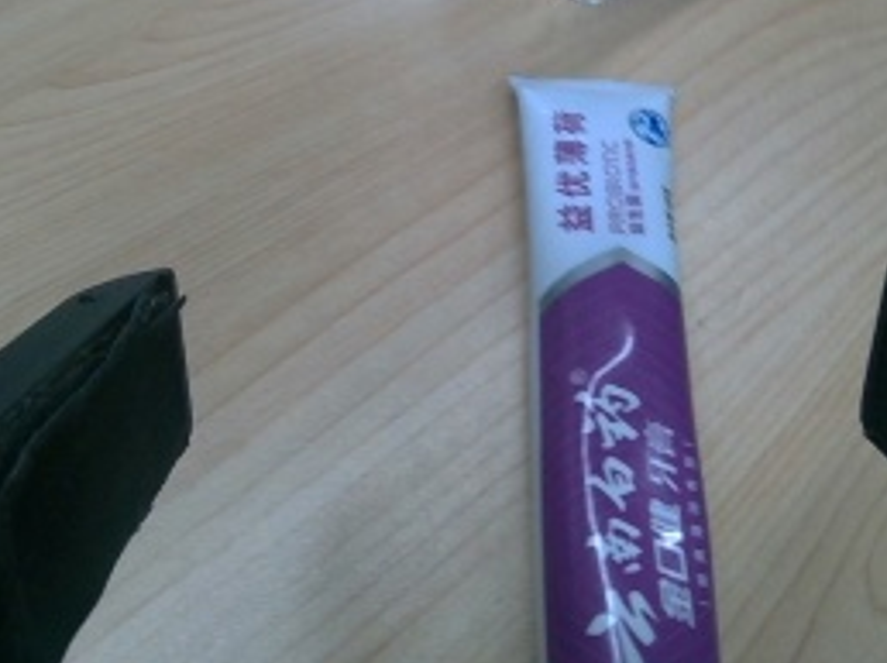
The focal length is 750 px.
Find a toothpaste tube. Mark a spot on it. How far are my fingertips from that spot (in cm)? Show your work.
Where the fingertips would meet: at (511, 303), depth ≈ 11.4 cm
Toothpaste tube: at (620, 489), depth ≈ 14.3 cm
Forward = object depth - fingertip depth = 14.3 - 11.4 = 2.9 cm
Right of the fingertips ≈ 2.4 cm
Down from the fingertips ≈ 3.8 cm
Straight-line distance = sqrt(forward^2 + right^2 + down^2) = sqrt(2.9^2 + 2.4^2 + 3.8^2) = 5.3 cm
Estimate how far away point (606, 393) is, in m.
0.15
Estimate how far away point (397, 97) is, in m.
0.21
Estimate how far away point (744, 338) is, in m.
0.18
